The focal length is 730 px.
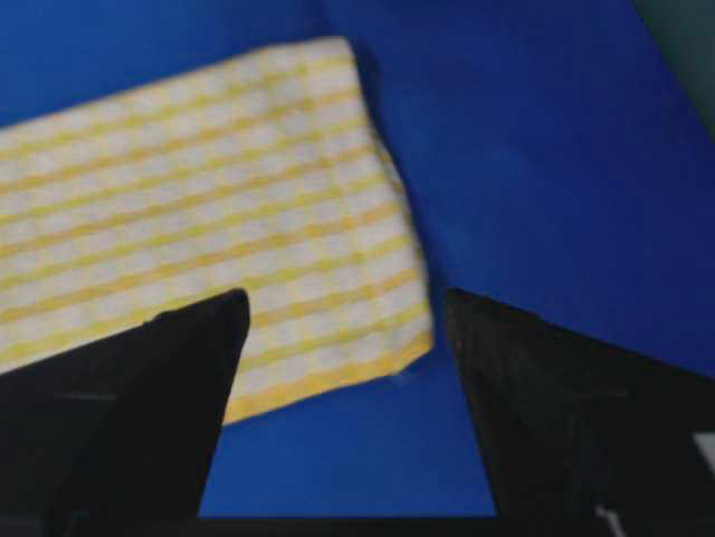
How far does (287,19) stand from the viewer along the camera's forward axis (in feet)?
1.024

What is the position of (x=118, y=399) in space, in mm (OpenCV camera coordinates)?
(-28, 15, 88)

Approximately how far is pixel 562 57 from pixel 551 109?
27 mm

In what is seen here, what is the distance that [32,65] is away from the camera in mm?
301

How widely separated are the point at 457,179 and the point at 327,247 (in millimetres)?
60

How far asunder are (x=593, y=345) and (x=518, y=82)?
21.8 cm

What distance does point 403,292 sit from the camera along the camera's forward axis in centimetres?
26.4

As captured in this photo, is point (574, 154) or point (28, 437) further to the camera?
point (574, 154)

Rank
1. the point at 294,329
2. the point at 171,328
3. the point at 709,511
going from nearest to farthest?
the point at 709,511 < the point at 171,328 < the point at 294,329

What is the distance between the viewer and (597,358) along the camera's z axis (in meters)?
0.102

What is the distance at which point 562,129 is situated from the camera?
29.6cm

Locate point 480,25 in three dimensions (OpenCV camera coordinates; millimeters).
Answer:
(55, -110, 313)

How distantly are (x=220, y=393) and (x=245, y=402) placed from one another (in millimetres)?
121

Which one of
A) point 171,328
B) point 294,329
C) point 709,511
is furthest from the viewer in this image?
point 294,329

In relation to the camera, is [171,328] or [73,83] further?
[73,83]

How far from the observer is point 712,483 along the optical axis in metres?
0.077

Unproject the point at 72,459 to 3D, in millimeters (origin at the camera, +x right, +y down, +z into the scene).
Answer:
(-30, 19, 77)

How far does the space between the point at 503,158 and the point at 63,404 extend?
0.234 meters

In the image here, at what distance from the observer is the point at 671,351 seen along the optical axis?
10.44 inches

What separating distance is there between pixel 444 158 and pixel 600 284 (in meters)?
0.078

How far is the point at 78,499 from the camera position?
3.03 inches

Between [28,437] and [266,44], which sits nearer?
[28,437]

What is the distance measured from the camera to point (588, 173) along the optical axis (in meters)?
0.289
